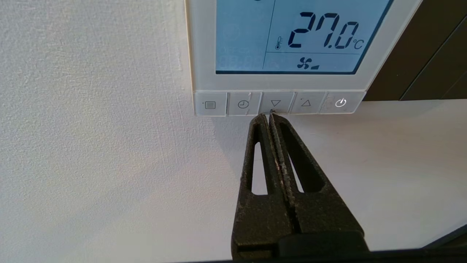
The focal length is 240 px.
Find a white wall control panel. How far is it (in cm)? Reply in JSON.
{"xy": [204, 44], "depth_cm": 8.8}
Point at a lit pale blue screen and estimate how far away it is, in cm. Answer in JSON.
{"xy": [303, 37], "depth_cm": 9.0}
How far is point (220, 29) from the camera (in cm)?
8.5
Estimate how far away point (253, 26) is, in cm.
8.5
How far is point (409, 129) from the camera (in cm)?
17.1
